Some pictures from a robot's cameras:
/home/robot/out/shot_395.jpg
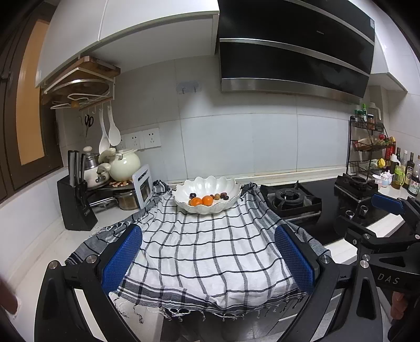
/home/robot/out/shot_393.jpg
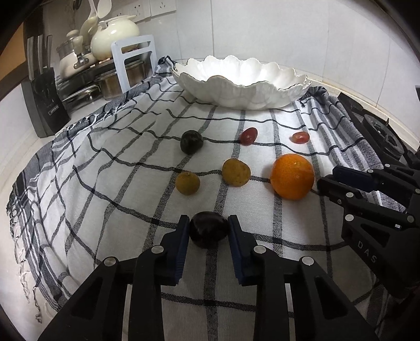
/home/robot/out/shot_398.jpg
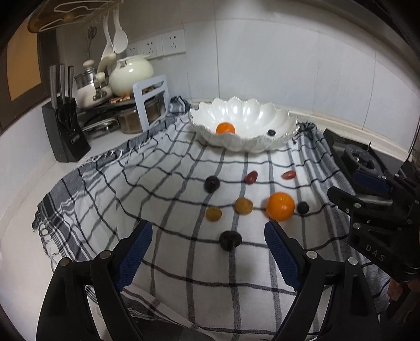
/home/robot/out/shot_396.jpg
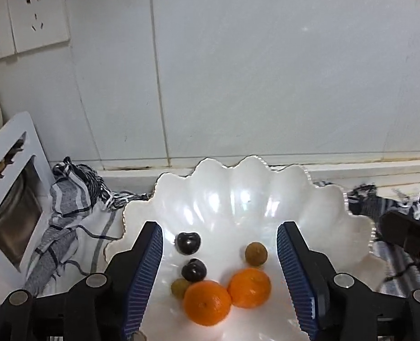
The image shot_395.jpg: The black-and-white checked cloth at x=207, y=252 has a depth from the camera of four hundred eleven millimetres.
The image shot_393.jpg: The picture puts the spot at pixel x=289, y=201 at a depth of one hundred forty-three millimetres.
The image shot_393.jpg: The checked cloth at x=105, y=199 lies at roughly one hundred fifty millimetres from the camera.
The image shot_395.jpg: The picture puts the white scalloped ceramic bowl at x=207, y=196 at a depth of six hundred forty-three millimetres.
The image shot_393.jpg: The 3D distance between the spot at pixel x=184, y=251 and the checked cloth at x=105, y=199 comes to one hundred twenty millimetres.
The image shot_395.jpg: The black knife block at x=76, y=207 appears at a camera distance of four hundred sixty-six millimetres.
